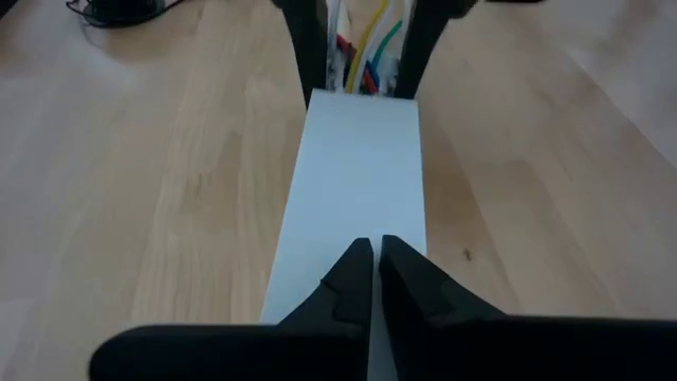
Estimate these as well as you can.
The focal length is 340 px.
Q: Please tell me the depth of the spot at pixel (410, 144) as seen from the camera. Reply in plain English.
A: Roughly 134 millimeters.
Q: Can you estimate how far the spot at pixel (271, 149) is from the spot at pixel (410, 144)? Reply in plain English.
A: Roughly 94 millimeters.
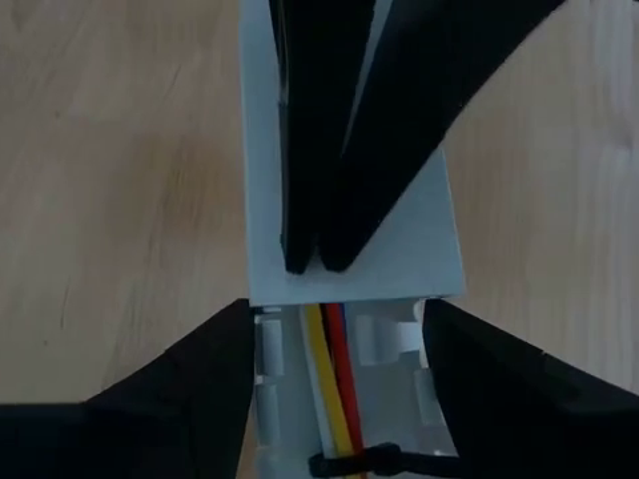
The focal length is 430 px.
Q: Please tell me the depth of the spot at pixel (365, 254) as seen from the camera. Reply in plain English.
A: Roughly 98 millimeters.
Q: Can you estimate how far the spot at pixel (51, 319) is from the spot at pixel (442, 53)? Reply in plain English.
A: Roughly 136 millimeters.
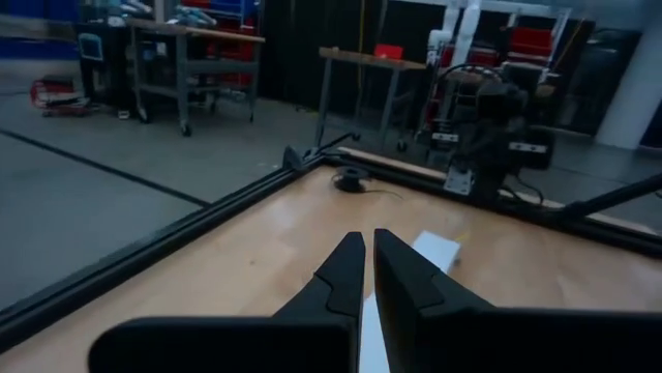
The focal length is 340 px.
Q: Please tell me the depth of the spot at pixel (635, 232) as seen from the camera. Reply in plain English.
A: Roughly 629 millimeters.
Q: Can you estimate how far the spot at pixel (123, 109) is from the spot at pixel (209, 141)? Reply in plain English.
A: Roughly 1007 millimeters.
